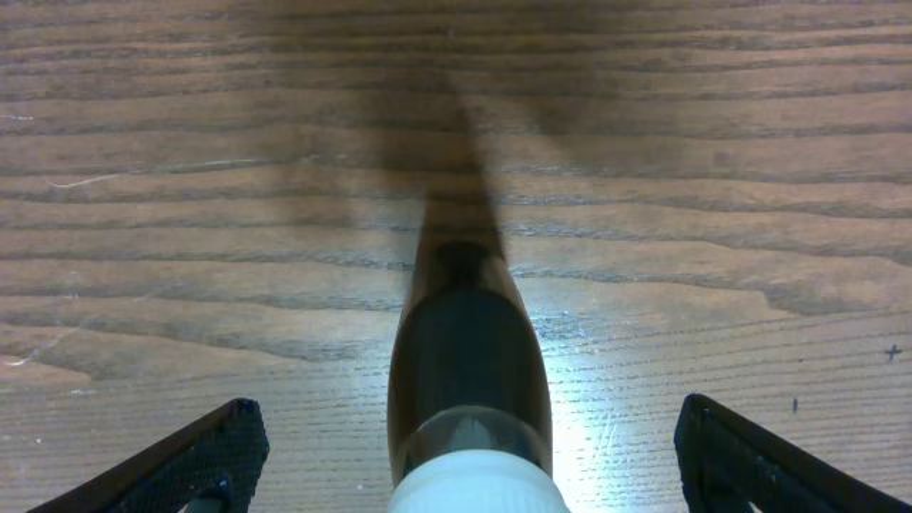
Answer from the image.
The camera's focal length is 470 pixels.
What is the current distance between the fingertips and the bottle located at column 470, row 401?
0.021 m, roughly.
